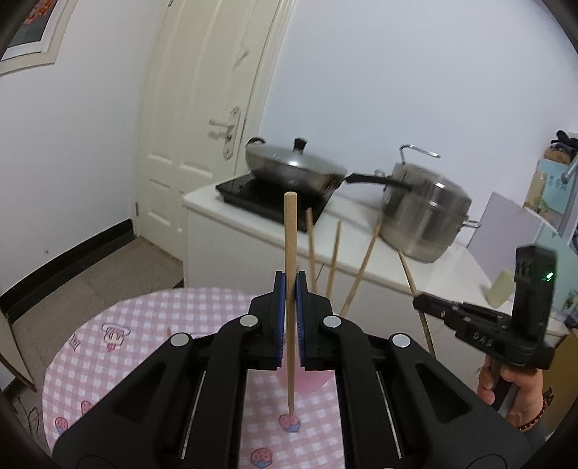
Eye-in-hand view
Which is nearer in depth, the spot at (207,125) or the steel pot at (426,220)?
The steel pot at (426,220).
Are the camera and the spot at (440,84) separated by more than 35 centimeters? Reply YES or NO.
YES.
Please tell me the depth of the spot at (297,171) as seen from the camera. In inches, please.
21.6 inches.
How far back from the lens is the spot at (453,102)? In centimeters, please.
62.6 centimeters.
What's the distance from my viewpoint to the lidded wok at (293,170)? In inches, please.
21.5 inches.
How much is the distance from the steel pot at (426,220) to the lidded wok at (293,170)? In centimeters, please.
37.4 centimeters.
